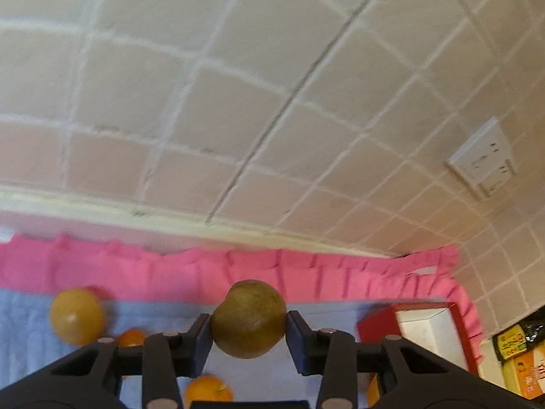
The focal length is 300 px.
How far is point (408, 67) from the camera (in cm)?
17.6
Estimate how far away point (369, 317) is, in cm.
34.7
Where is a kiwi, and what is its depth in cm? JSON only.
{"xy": [249, 319], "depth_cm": 13.0}
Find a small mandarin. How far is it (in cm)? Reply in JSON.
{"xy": [132, 337], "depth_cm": 20.7}
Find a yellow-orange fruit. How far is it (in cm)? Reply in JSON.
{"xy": [77, 315], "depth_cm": 17.9}
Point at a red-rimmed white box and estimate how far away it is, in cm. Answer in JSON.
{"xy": [424, 324], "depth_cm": 44.6}
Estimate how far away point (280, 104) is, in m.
0.198
